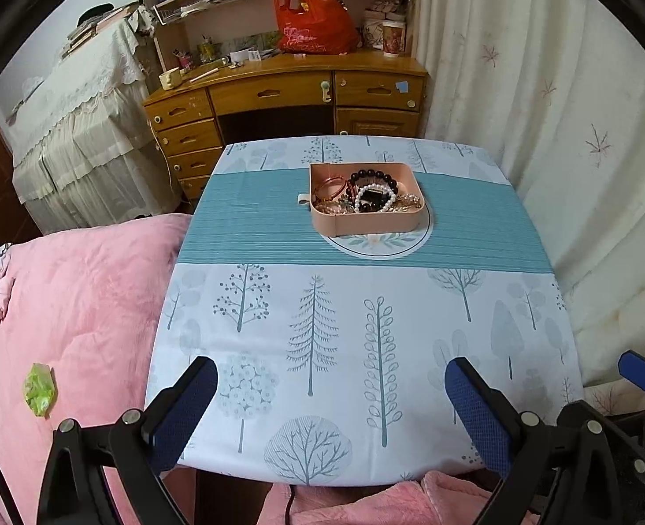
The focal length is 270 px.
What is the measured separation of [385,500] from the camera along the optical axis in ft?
0.561

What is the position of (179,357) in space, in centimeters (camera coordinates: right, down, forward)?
(-20.3, 12.9, 32.6)

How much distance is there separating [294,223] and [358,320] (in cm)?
19.5

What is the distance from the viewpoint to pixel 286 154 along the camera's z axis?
56.5 cm

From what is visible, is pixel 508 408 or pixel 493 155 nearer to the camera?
pixel 508 408

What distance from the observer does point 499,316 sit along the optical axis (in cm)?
32.9

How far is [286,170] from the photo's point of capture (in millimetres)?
529

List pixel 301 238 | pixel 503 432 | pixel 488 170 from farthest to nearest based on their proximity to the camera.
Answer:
pixel 488 170 → pixel 301 238 → pixel 503 432

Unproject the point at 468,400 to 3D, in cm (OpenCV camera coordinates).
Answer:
(5.5, 5.0, 8.1)

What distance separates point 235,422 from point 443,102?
99.5 centimetres

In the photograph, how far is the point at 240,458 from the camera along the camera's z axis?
0.250 metres

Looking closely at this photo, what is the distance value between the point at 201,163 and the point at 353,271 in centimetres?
113.6

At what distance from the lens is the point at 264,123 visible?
43.68 inches

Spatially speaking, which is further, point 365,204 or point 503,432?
point 365,204

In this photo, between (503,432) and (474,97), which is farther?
(474,97)

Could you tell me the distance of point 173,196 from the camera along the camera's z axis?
1324 mm

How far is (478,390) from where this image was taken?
77 mm

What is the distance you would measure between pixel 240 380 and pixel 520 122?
0.711 m

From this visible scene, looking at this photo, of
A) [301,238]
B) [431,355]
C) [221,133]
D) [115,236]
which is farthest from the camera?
[221,133]

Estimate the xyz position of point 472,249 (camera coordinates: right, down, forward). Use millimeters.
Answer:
(246, -26, 398)

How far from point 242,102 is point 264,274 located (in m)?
0.890

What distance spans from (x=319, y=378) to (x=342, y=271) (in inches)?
6.08

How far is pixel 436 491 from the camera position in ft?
0.514
